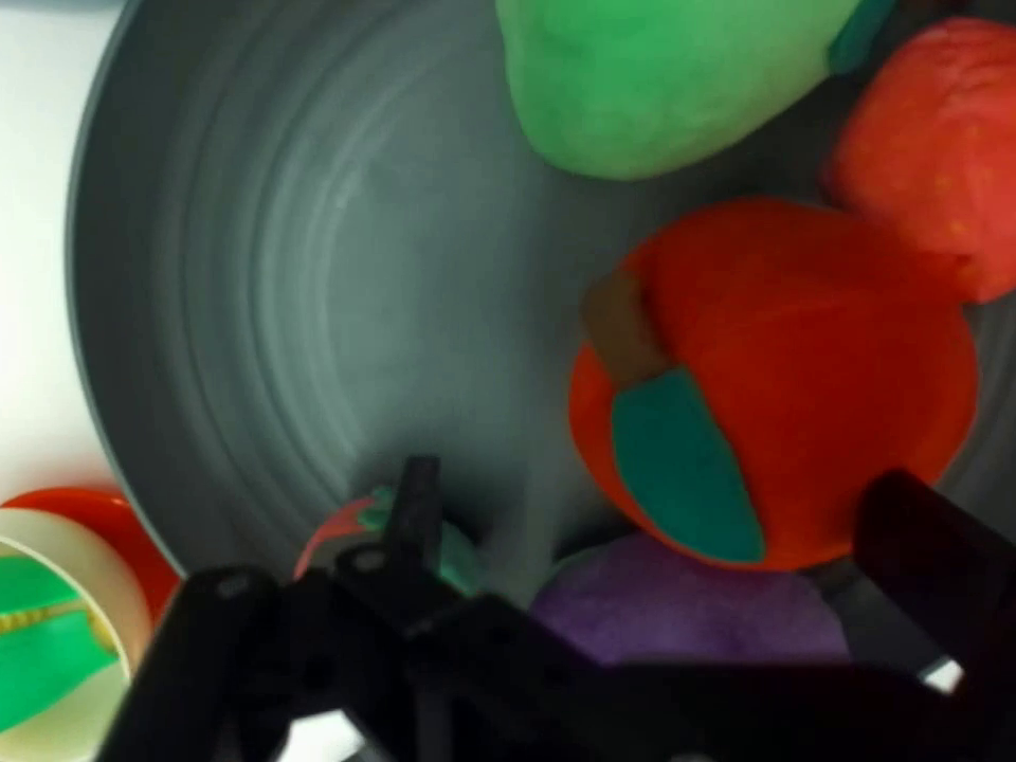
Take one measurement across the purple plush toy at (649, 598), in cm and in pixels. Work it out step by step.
Actual size ≈ 7.2 cm
Edge pixels: (534, 599), (821, 598)
Apparent size = √((821 − 534)² + (599 − 598)²) = 287 px
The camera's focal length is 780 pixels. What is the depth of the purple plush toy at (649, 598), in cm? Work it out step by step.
Distance from the camera = focal length × actual size / apparent size = 780 × 7.2 / 287 = 19.6 cm
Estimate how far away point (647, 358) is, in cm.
14.3
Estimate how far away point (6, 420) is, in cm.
23.8
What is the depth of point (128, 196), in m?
0.185
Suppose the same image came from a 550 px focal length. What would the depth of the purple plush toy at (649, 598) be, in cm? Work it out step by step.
Distance from the camera = focal length × actual size / apparent size = 550 × 7.2 / 287 = 13.8 cm
